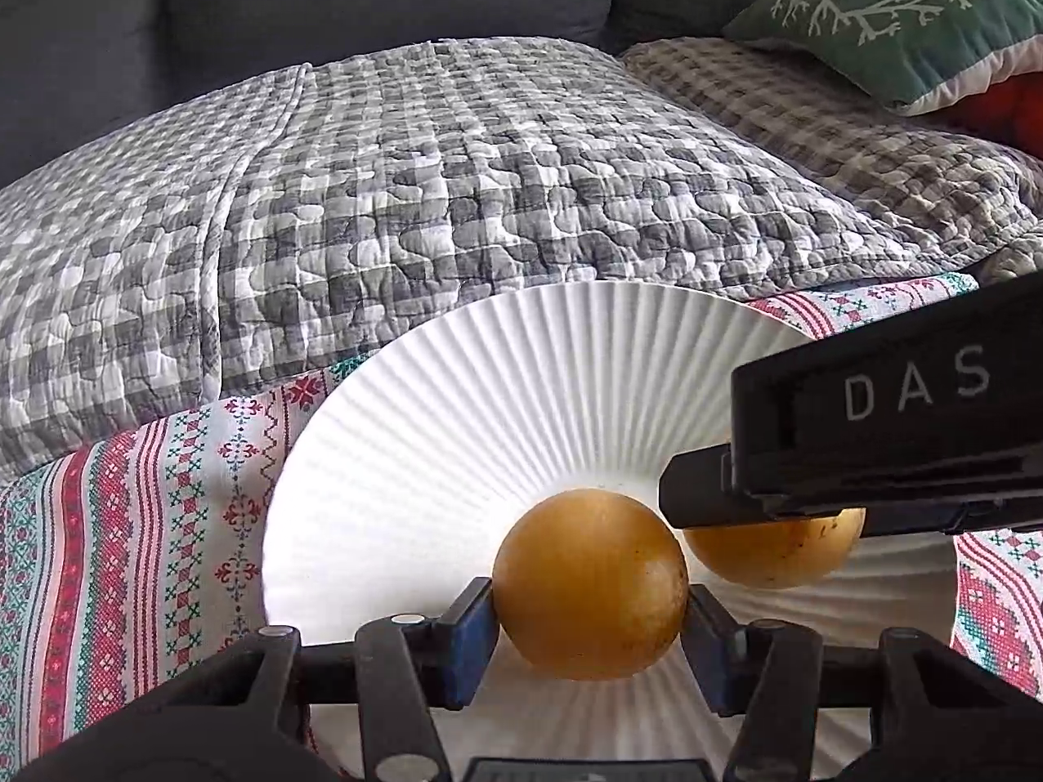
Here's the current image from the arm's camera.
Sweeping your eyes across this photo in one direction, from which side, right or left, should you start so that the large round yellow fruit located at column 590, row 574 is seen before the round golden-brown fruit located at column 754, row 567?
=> Left.
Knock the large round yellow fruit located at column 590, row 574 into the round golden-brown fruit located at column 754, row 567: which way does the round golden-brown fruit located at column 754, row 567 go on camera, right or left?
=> Right.
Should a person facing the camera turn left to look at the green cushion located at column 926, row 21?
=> Yes.
